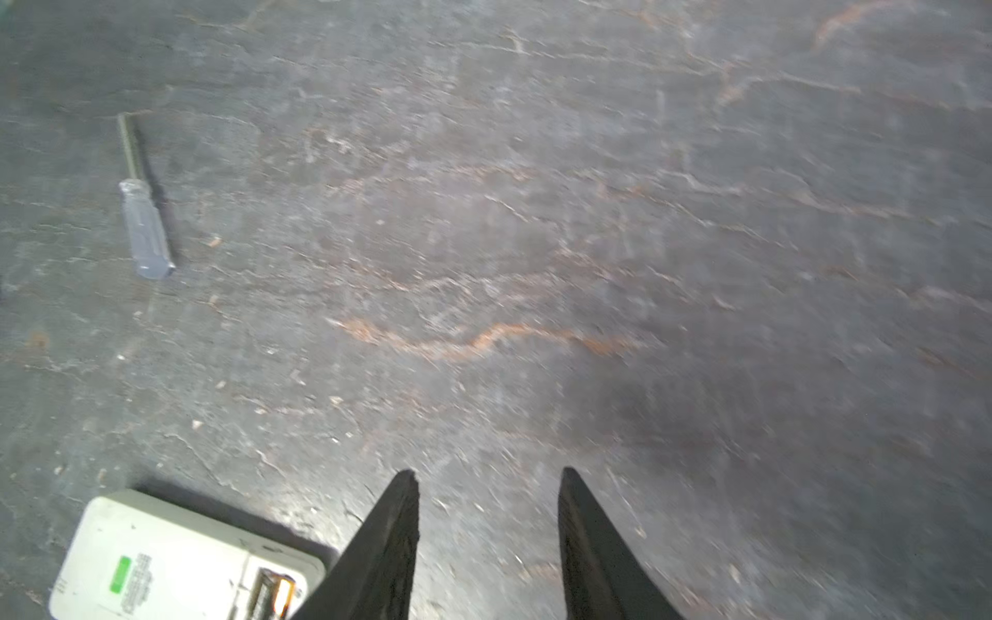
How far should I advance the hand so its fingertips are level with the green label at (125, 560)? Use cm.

roughly 4.2 centimeters

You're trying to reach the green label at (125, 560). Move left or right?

left

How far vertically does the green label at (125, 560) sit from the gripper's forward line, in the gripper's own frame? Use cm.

down 10.6 centimeters

